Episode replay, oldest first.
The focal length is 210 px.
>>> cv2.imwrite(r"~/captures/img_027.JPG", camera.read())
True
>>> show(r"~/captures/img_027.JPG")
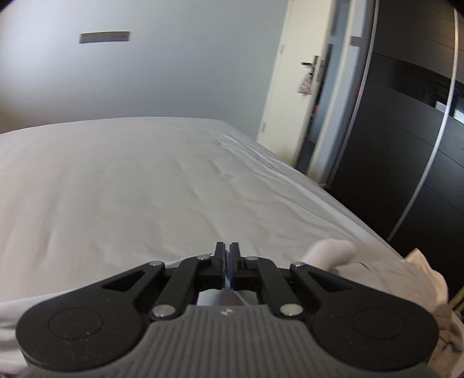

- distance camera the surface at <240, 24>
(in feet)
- 4.9 feet.
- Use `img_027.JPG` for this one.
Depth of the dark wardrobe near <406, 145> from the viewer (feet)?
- 3.3 feet.
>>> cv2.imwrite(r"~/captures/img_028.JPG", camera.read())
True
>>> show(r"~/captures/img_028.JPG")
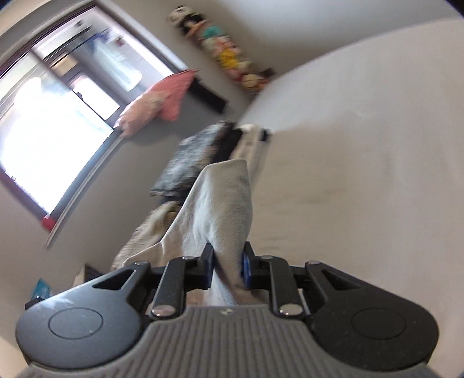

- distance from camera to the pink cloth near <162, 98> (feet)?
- 4.6 feet.
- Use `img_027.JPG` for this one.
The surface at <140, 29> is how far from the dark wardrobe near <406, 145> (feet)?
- 6.9 feet.
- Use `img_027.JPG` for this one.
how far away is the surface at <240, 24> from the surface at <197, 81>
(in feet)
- 2.3 feet.
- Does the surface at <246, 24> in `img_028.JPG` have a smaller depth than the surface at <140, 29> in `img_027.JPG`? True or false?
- False.
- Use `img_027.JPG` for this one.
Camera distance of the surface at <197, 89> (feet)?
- 5.7 feet.
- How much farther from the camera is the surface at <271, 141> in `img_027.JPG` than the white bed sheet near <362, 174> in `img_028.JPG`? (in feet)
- 5.4 feet.
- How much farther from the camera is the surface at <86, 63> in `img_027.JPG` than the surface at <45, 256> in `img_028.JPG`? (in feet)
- 0.6 feet.
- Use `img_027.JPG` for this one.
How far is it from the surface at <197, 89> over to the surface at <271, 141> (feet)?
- 2.8 feet.
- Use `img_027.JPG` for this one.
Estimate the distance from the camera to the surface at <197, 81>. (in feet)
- 5.5 feet.
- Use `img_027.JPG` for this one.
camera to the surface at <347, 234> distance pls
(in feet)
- 1.6 feet.
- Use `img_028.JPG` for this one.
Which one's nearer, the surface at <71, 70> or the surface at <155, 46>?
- The surface at <155, 46>.
